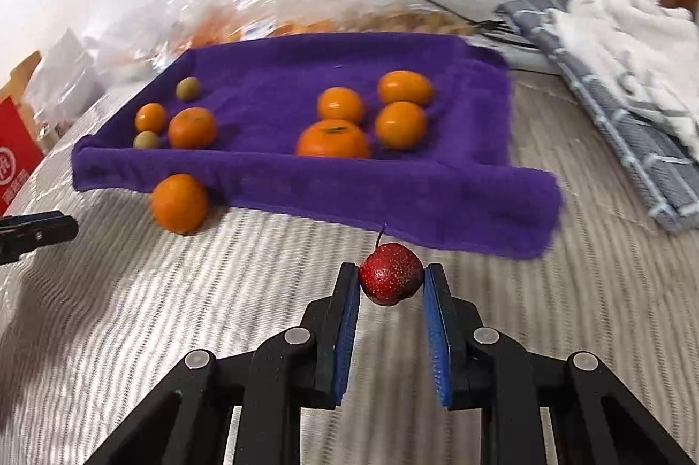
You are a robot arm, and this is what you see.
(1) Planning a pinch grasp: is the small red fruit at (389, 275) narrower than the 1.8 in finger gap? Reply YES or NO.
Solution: YES
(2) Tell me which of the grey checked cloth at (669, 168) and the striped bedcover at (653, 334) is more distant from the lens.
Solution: The grey checked cloth is the farther one.
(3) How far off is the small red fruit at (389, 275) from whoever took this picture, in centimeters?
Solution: I'd say 10.9 cm.
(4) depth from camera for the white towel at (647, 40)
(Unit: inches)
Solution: That's 7.4 in.
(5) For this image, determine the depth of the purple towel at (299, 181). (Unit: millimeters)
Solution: The depth is 174 mm.
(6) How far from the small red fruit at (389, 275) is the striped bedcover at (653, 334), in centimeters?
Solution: It's about 14.6 cm.
